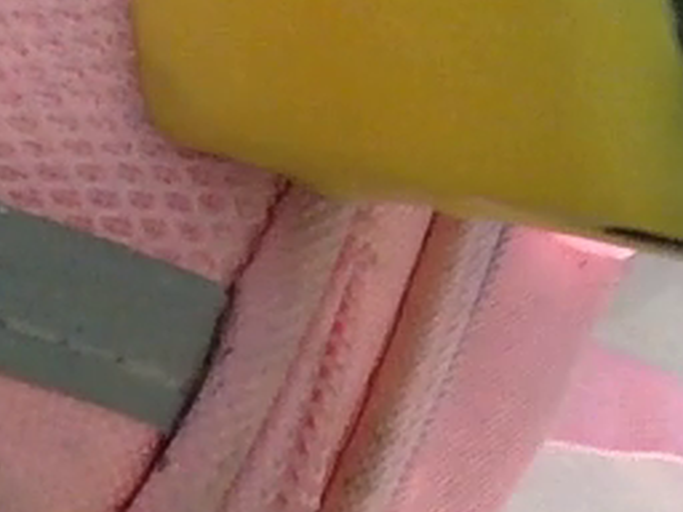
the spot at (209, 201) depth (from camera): 7.6 centimetres
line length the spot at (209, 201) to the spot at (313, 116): 1.6 centimetres
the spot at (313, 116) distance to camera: 6.2 centimetres
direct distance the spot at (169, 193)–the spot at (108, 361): 1.3 centimetres
